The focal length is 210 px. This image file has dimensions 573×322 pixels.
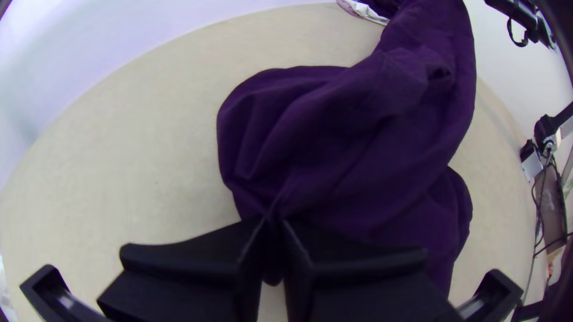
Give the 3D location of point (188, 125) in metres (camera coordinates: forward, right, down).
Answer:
(0.181, -0.079, -0.037)

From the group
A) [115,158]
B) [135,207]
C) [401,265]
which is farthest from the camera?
[115,158]

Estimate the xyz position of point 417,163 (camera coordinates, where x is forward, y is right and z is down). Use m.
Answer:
(0.133, 0.114, -0.001)

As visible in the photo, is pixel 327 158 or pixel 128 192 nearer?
pixel 327 158

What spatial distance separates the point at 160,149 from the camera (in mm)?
167

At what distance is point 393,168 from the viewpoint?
12.7cm

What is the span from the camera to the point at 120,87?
21.5cm

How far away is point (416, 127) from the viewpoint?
13.8 centimetres

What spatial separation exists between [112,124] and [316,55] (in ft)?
0.902

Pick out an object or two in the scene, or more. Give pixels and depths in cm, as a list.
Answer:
- shirt (358,143): 12.5 cm

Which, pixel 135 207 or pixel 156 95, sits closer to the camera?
pixel 135 207

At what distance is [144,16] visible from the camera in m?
0.261

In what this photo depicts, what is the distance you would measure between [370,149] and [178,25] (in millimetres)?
438

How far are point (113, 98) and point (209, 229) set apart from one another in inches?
8.89

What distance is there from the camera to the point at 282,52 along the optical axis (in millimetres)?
251

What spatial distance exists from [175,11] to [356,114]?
417 mm

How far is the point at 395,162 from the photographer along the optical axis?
0.127 metres

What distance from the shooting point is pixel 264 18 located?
0.320 meters
